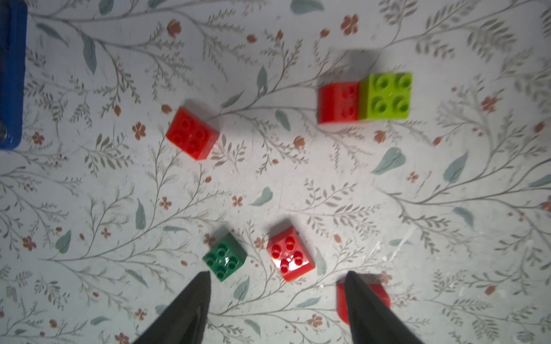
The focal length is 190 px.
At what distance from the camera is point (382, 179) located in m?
0.193

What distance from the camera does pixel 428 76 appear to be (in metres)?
0.178

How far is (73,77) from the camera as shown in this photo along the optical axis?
212mm

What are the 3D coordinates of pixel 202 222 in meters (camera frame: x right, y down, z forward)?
(-0.082, 0.054, 0.218)

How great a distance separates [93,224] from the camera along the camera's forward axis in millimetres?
232

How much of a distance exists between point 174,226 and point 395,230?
0.239 meters

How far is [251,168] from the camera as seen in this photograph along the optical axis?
0.204m

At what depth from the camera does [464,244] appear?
19.2 centimetres

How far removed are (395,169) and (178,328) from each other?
20.3 centimetres

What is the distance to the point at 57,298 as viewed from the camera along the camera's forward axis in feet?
0.823

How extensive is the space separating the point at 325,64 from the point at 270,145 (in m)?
0.090

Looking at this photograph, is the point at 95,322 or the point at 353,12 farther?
the point at 95,322

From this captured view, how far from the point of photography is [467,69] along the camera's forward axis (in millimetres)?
174

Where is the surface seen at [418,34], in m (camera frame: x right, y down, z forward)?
(0.131, -0.116, 0.175)

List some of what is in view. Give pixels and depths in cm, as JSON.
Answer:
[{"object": "lone red square brick", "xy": [192, 133], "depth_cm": 18.5}, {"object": "red plastic bottom brick", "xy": [338, 103], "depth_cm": 16.9}, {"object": "lime green square plastic brick", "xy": [386, 96], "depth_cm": 14.7}]

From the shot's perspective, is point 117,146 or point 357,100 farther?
point 117,146

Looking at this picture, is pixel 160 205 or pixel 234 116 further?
pixel 160 205

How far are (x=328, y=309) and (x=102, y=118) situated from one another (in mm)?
321
